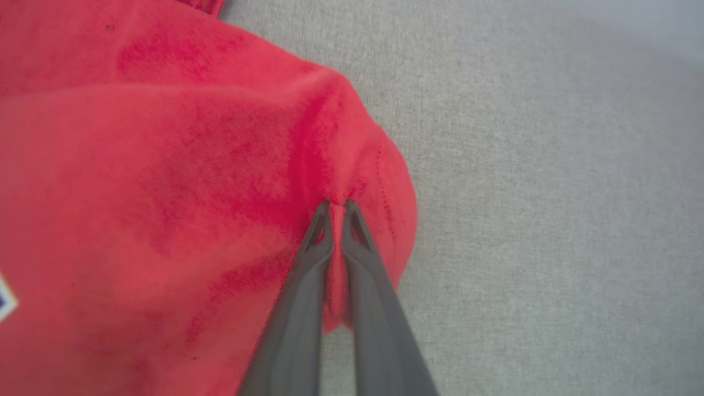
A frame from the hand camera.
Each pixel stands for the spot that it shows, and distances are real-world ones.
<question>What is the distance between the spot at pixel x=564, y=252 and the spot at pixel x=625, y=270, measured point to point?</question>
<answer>~0.052 meters</answer>
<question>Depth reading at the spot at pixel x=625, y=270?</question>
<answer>~0.164 meters</answer>
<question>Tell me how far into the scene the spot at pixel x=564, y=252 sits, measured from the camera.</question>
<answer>~0.157 meters</answer>
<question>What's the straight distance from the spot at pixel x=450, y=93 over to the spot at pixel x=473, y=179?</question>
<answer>~0.054 meters</answer>
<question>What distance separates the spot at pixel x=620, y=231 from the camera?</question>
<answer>~0.168 meters</answer>
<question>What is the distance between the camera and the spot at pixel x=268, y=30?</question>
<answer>~0.150 meters</answer>
